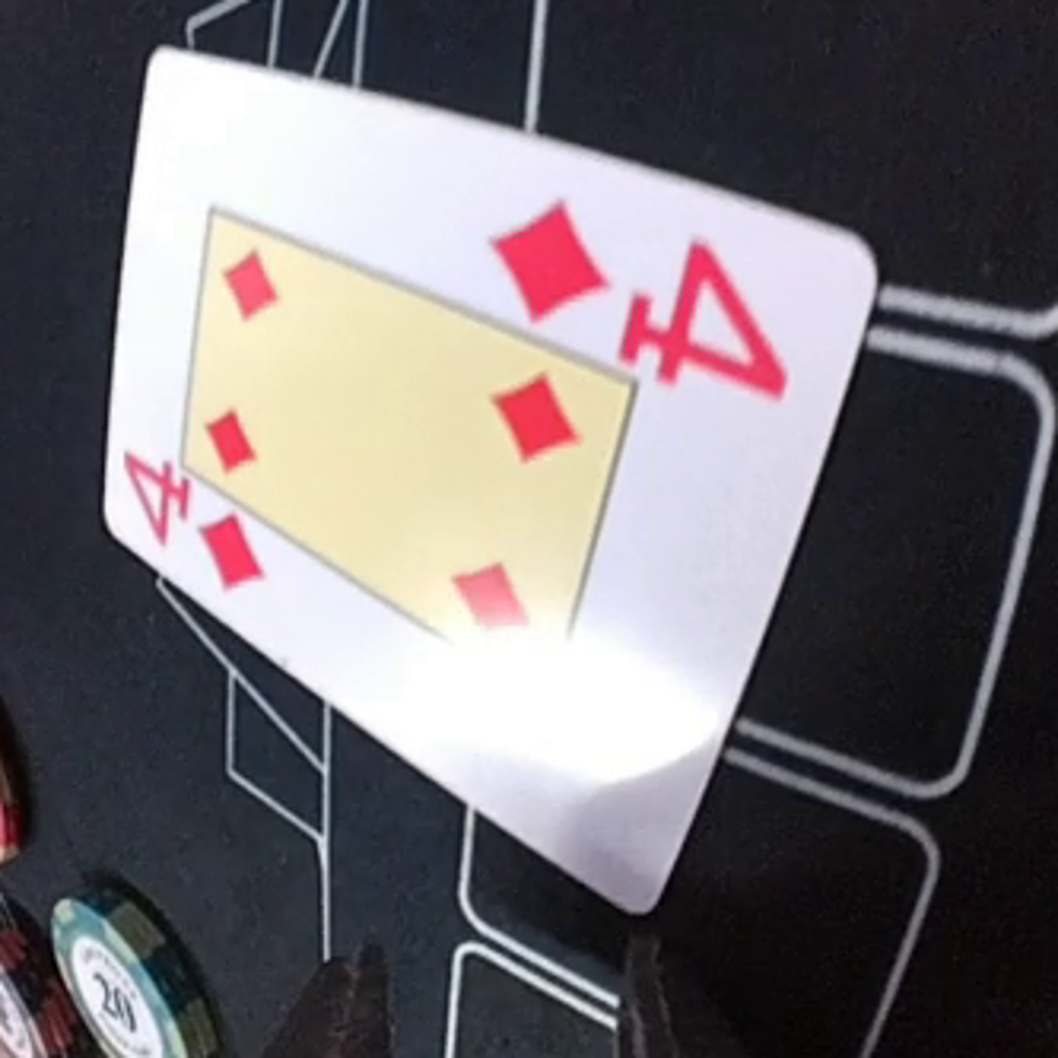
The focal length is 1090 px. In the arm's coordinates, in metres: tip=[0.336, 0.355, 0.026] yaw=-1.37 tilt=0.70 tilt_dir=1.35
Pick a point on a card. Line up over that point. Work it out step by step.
Card: pixel (478, 401)
Where the gripper would land: (566, 954)
Offset right in the image ≈ -0.009 m
Offset up in the image ≈ 0.055 m
Image right, in the arm's axes = (cos(yaw), sin(yaw)) = (cos(-1.37), sin(-1.37)) = (0.199, -0.980)
Image up, in the arm's axes = (-sin(yaw), cos(yaw)) = (0.980, 0.199)
Move = offset right · image right + offset up · image up = -0.009 · (0.199, -0.980) + 0.055 · (0.980, 0.199) = (0.052, 0.020) m
Target = tip + move = (0.336, 0.355) + (0.052, 0.020) = (0.388, 0.375) m
Length of the move = √(0.052² + 0.020²) = 0.056 m
Lined up to begin with (within 0.02 m)? 0.056 ≥ 0.02, so no
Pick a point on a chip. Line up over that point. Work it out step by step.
Chip: pixel (131, 980)
Where the gripper would land: (566, 954)
Offset right in the image ≈ -0.080 m
Offset up in the image ≈ -0.042 m
Image right, in the arm's axes = (cos(yaw), sin(yaw)) = (cos(-1.37), sin(-1.37)) = (0.199, -0.980)
Image up, in the arm's axes = (-sin(yaw), cos(yaw)) = (0.980, 0.199)
Move = offset right · image right + offset up · image up = -0.080 · (0.199, -0.980) + (-0.042) · (0.980, 0.199) = (-0.057, 0.070) m
Target = tip + move = (0.336, 0.355) + (-0.057, 0.070) = (0.279, 0.425) m
Length of the move = √((-0.057)² + 0.070²) = 0.090 m
Lined up to begin with (within 0.02 m)? 0.090 ≥ 0.02, so no
